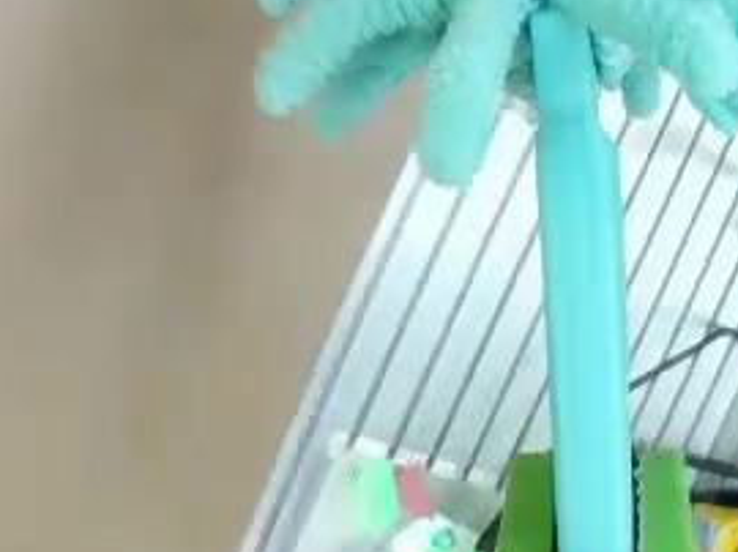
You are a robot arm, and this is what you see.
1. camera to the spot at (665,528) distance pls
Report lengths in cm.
12.2 centimetres.
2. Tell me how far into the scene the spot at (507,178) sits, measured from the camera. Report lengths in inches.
24.3 inches.
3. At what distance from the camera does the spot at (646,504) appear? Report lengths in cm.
12.7 centimetres.
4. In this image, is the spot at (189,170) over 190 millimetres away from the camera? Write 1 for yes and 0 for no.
1
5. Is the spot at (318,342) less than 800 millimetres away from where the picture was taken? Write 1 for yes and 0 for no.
1
